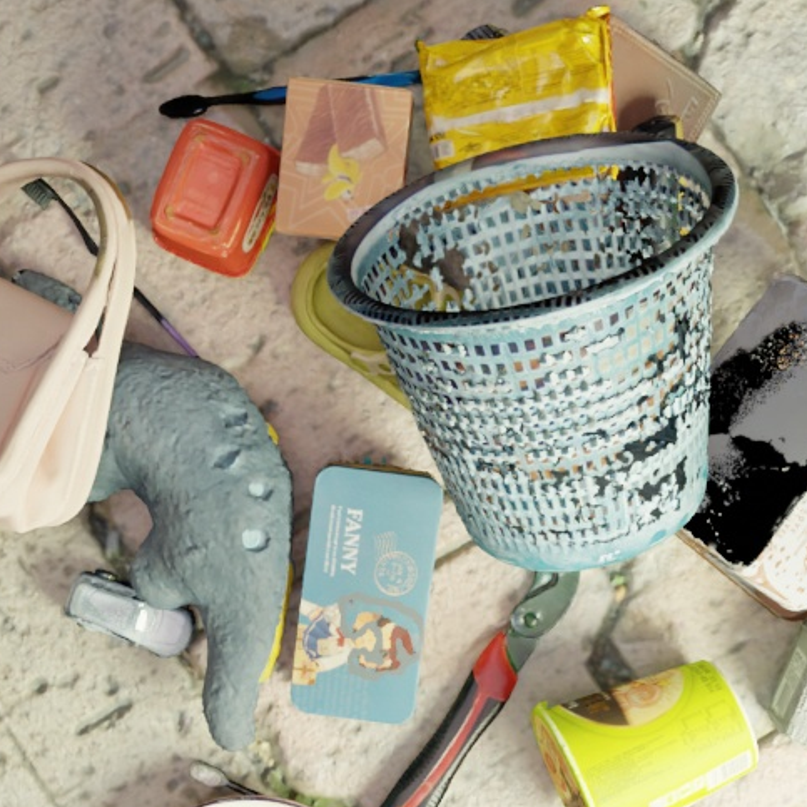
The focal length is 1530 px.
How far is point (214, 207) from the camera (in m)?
0.96
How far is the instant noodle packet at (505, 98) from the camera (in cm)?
95.3
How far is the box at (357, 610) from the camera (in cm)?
101.9
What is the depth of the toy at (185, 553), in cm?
101.4
